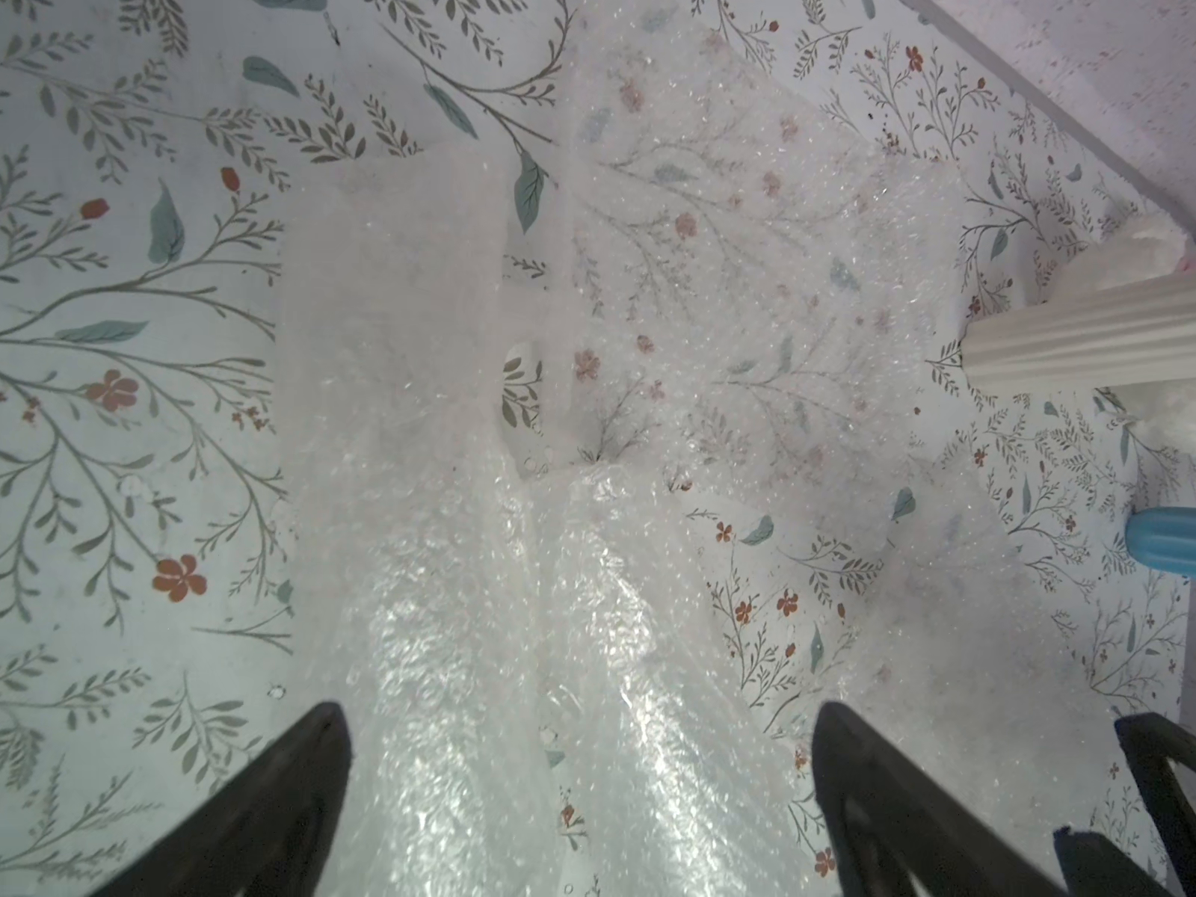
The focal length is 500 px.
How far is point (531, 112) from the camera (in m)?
0.26
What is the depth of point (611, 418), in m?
0.28
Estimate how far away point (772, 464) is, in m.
0.32
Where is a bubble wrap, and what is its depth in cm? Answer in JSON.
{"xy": [764, 272], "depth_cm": 31.5}
